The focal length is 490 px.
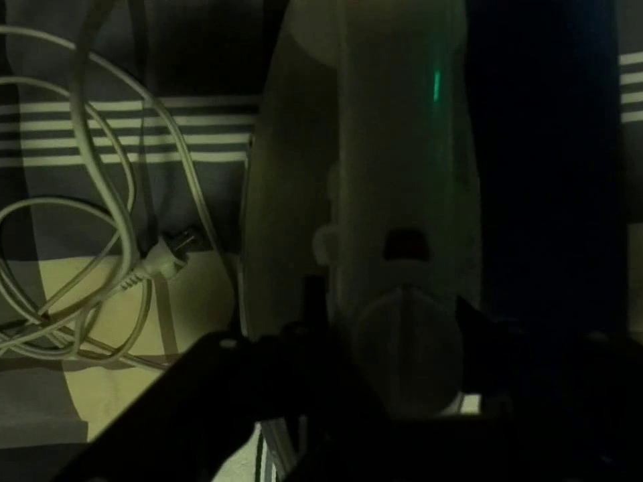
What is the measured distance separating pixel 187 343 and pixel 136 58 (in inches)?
7.12

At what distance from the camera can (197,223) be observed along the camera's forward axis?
29.9 cm

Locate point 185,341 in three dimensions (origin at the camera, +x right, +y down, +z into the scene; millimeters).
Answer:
(-91, 68, 323)

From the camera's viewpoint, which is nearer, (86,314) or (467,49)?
(467,49)

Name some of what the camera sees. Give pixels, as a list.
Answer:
- coiled cord (123, 201)

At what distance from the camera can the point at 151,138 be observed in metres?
0.286

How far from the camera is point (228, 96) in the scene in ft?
0.910

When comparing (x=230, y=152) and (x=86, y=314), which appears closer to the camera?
(x=230, y=152)

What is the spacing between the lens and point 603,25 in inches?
10.69

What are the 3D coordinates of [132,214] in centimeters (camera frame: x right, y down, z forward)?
(-11.8, -1.7, 30.0)

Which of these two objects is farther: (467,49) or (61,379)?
(61,379)

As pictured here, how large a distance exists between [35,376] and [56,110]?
18.5 centimetres

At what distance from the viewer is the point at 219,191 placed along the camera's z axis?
292 millimetres

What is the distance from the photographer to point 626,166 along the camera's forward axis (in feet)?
0.969

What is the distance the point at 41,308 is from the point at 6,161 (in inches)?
3.82

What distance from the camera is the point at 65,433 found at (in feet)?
1.143

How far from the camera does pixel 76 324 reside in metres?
0.314

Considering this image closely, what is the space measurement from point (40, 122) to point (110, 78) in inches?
2.06
